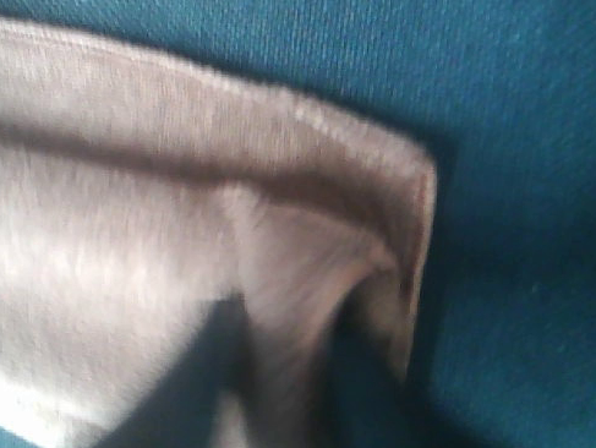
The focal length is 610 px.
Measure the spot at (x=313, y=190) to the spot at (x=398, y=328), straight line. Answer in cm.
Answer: I'd say 3.0 cm.
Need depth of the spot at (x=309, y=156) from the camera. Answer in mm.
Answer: That's 117 mm.
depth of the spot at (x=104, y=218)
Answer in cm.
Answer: 12.0 cm.
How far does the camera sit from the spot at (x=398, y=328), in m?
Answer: About 0.117 m.
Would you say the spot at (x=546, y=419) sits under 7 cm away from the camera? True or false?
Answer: False
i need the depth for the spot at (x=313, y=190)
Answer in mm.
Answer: Around 115 mm.
